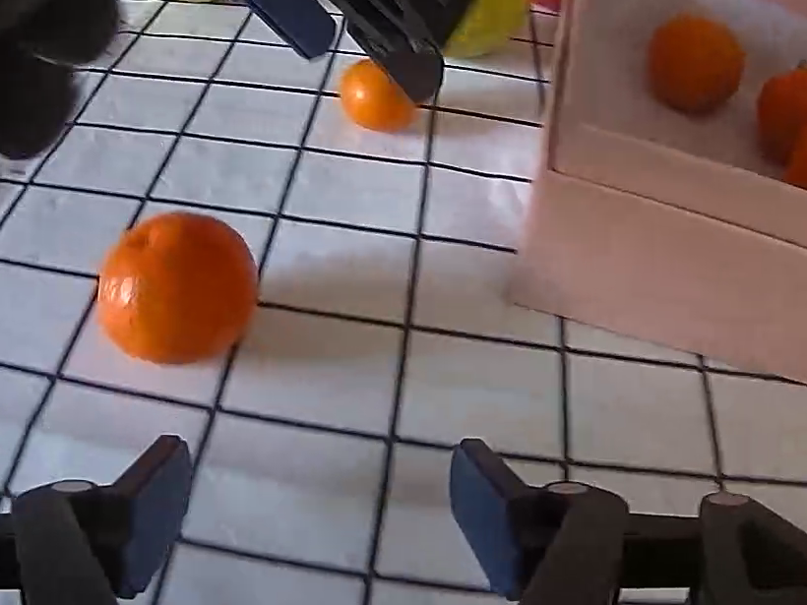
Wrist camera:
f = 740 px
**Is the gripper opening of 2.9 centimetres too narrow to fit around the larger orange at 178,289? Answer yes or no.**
Yes

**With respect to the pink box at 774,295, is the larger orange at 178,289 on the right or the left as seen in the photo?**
Left

